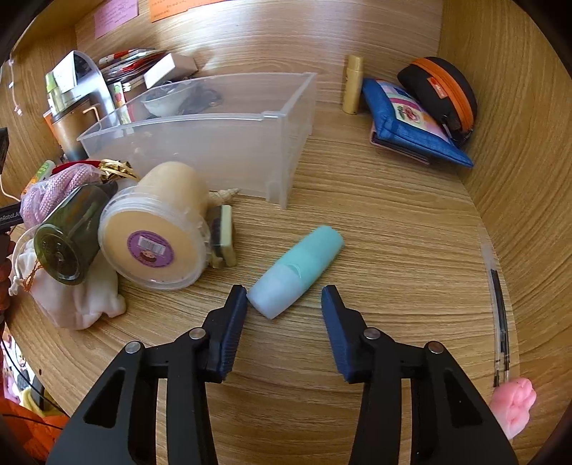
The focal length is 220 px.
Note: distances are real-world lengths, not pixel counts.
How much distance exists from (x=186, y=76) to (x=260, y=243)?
0.371 meters

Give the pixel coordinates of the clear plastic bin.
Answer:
[222,143]

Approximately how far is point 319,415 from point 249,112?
324 mm

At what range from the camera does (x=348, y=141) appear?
0.247 m

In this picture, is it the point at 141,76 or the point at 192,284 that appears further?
the point at 141,76

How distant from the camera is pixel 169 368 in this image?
0.181 feet

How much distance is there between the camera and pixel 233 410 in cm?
8.6

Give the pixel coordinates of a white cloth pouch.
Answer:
(79, 304)

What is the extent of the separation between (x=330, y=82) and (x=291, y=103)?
269 mm

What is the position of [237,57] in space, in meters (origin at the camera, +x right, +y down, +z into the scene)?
(-0.080, -0.320, 0.289)

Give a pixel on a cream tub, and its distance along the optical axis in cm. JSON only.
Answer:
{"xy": [157, 243], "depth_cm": 10.3}

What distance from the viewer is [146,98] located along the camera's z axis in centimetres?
25.8

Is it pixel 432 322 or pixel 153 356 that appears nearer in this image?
pixel 153 356

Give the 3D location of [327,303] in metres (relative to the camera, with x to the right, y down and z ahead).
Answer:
(0.022, 0.033, 0.105)

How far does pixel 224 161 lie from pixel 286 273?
0.312ft

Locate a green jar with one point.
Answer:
[68, 243]

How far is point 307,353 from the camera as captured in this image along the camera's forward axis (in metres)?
0.107

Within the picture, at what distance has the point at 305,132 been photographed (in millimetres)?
215

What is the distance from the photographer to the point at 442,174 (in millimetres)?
214

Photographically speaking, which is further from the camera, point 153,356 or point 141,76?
point 141,76

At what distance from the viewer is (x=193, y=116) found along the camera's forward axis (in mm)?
126

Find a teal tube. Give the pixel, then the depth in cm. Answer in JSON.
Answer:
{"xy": [297, 268], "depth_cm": 11.7}
